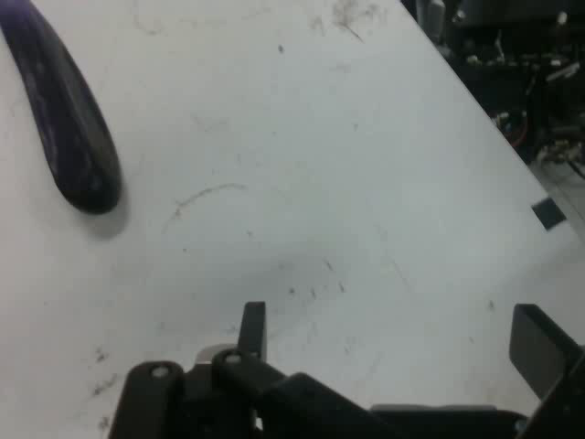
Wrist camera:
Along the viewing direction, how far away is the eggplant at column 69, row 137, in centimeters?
35
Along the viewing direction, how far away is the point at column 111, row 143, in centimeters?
39
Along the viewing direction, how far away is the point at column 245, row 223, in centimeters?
38
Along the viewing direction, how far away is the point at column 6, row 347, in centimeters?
38
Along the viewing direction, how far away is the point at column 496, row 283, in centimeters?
36
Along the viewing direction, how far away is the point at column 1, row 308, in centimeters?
39
